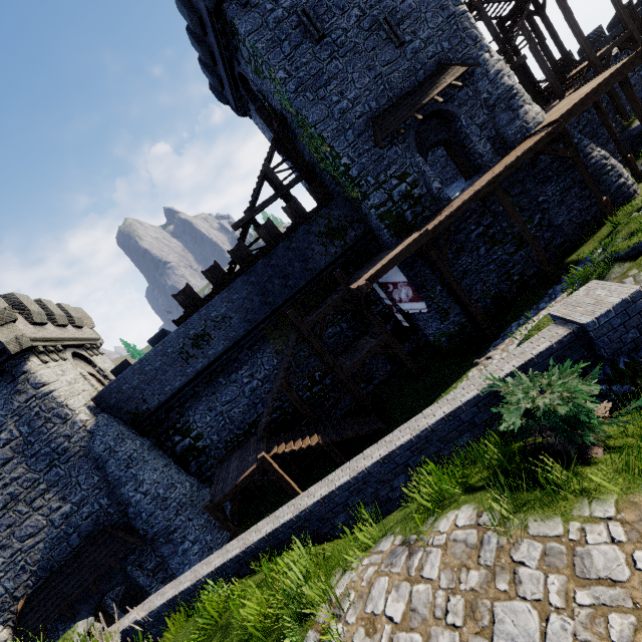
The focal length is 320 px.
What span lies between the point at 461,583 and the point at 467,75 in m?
20.9

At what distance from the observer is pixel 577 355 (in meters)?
5.66

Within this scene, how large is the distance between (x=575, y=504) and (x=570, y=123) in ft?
81.1

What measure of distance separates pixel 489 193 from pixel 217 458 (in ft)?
65.6

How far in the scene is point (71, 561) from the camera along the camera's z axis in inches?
583

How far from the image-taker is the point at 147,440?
17.2 metres

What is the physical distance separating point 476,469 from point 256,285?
48.6 feet

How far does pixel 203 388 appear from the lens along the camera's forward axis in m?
18.3

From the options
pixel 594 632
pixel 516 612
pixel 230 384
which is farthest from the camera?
pixel 230 384

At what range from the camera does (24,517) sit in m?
14.6

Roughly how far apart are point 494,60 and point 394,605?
22.3 metres

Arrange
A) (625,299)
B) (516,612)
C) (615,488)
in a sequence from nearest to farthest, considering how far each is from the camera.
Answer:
(516,612) → (615,488) → (625,299)

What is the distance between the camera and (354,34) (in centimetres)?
1559

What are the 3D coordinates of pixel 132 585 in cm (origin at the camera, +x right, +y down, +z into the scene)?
(-916, 1287, 1562)

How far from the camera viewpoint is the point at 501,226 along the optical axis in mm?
16797

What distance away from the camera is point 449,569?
3697 mm

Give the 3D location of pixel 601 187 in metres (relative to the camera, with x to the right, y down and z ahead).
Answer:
(14.45, -6.90, 16.55)

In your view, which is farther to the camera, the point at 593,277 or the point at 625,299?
the point at 593,277

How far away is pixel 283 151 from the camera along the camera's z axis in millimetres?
20609

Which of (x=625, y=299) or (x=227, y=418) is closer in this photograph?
(x=625, y=299)

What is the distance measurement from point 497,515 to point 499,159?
18.4 m

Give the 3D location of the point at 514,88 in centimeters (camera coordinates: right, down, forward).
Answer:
(994, -1196, 1653)

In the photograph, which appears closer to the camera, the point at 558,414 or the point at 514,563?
the point at 514,563
